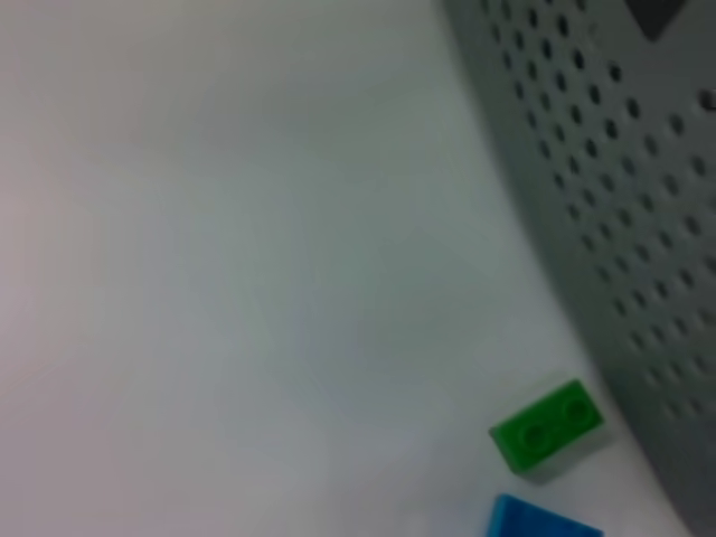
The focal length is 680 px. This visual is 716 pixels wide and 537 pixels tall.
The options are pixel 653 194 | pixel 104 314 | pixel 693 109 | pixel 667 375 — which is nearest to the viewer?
pixel 693 109

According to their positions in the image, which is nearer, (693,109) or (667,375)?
(693,109)

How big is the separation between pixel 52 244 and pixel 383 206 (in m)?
0.107

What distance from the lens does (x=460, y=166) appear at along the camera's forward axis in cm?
24.2

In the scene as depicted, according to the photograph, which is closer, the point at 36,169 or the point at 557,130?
the point at 557,130

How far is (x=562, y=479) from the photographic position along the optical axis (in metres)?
0.216

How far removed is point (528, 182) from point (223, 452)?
12.7cm

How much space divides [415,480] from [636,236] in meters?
0.098

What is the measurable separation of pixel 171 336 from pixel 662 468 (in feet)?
0.509

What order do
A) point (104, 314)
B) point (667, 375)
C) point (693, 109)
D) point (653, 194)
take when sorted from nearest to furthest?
point (693, 109) < point (653, 194) < point (667, 375) < point (104, 314)

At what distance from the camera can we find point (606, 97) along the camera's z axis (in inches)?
6.46

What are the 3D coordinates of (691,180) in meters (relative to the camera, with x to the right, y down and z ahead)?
(0.070, -0.019, 0.146)

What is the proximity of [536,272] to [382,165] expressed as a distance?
6.5cm

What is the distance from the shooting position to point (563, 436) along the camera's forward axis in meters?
0.211

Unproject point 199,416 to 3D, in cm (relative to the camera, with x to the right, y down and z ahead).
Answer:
(-5.0, 4.4, 20.6)

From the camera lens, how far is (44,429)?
0.198 m

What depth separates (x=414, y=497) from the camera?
208 millimetres

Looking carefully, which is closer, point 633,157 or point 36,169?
point 633,157

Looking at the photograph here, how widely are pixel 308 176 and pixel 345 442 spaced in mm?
90

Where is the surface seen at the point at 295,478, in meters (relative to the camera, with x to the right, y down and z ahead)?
(-0.021, 0.062, 0.205)

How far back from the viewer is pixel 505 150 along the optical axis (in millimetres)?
229

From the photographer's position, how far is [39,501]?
0.632 feet

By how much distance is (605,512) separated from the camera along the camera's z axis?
0.705 ft
